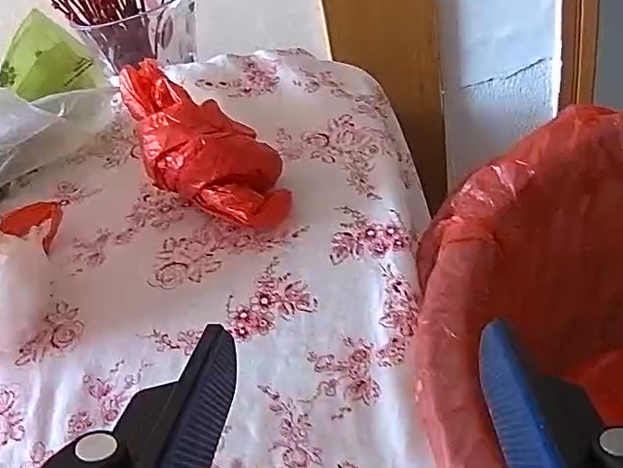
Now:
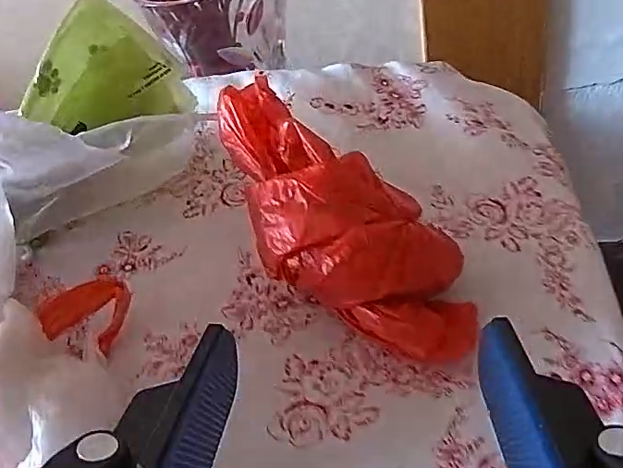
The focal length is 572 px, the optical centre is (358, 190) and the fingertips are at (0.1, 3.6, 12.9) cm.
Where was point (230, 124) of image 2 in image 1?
[126, 87]
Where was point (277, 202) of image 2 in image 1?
[152, 128]
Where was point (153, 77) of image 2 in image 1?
[81, 69]
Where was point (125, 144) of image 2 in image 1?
[62, 111]
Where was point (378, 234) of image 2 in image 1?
[213, 139]
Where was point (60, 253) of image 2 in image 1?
[16, 201]
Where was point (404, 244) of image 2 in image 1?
[230, 145]
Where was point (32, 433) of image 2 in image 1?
out of view
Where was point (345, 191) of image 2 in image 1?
[194, 117]
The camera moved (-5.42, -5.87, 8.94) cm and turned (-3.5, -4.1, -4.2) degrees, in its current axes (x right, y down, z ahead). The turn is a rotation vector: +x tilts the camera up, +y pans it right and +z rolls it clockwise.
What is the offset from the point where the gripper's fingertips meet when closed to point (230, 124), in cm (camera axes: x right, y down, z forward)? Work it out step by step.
Same point in image 1: (126, 87)
Lens distortion: too large to triangulate
Depth ≈ 20.8 cm
Right of the camera ≈ -4.8 cm
Down from the camera ≈ -2.5 cm
From the fingertips = (right, down, depth) − fingertips = (-4.8, -2.5, 20.8) − (0.1, 3.6, 12.9) = (-4.9, -6.1, 7.9) cm
Between the fingers? no
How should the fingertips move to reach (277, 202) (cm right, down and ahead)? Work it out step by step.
Same point in image 1: (152, 128)
Lens distortion: small
Corrected for the turn = (152, 128) rotated by (3.5, 4.1, 4.2) degrees = (202, 81)
Disparity in y = 81 − 202 = -121 px
Pixels from centre = 81 − 190 = -109 px
Depth = (focal length × move down − pixels from centre × move ahead) / disparity = (572 × (-5.87) − (-109) × 8.94) / (-121) = (-3357.64 − (-974.46)) / (-121) = -2383.18 / (-121) = 19.7 cm
Right of the camera = (x − centre x) × depth / focal length = (277 − 358) × 19.7 / 572 = -2.8 cm
Down from the camera = (y − centre y) × depth / focal length = (202 − 190) × 19.7 / 572 = 0.4 cm
From the fingertips = (right, down, depth) − fingertips = (-2.8, 0.4, 19.7) − (0.1, 3.6, 12.9) = (-2.9, -3.2, 6.8) cm
Between the fingers? no
